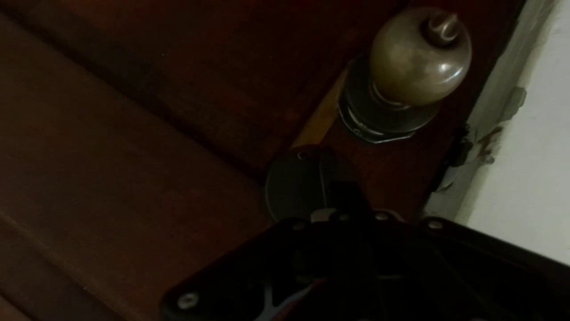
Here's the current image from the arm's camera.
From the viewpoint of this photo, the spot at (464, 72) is 6.8 inches away.
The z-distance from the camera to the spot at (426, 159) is 8.9 inches.
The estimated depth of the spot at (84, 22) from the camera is 10.0 inches.
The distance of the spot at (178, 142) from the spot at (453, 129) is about 7.7 inches.
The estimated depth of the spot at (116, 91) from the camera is 8.7 inches.
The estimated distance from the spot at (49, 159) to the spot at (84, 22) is 4.8 inches.
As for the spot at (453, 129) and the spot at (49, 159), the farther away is the spot at (453, 129).
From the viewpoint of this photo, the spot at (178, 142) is 8.3 inches away.
